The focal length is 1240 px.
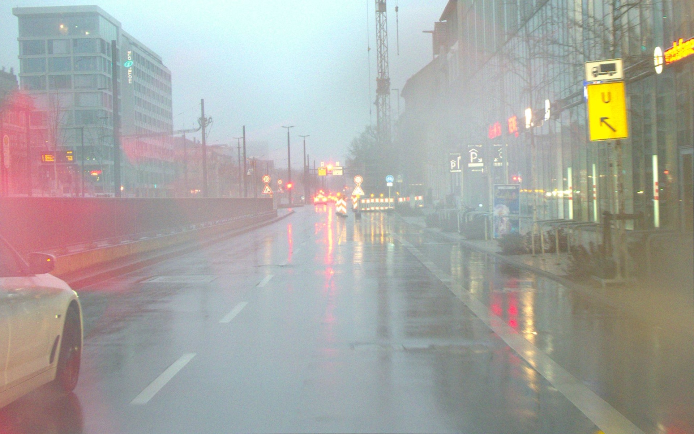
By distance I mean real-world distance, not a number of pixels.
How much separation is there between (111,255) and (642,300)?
423 inches

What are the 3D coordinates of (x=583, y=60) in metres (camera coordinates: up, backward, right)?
(2.37, -19.43, 3.74)

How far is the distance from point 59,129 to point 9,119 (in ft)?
30.6

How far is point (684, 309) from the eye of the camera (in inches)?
633

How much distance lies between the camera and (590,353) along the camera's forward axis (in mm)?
19482

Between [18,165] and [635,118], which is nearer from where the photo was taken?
[635,118]

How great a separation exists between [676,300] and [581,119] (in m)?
3.16

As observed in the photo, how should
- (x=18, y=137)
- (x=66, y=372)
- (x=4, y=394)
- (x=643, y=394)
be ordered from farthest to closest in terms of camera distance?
1. (x=18, y=137)
2. (x=643, y=394)
3. (x=66, y=372)
4. (x=4, y=394)

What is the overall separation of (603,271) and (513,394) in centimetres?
329

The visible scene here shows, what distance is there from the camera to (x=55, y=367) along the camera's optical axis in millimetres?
8477

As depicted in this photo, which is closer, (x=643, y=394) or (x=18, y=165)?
(x=643, y=394)

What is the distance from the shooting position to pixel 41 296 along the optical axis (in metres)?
8.38

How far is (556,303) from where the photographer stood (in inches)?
764

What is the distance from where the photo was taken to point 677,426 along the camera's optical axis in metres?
19.2

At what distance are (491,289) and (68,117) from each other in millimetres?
35091

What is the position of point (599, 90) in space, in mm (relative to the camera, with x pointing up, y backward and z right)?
(1908, -19430, 3994)

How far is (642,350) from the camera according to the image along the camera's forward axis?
1924 centimetres

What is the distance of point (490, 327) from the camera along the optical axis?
19.6 m

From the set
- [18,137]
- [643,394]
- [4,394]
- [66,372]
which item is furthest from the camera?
[18,137]

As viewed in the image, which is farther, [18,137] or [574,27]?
[18,137]

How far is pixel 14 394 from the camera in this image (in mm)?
7549

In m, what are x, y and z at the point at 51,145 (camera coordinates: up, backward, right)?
(2.76, -51.29, -12.13)

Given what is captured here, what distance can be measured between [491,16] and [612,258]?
5.02m
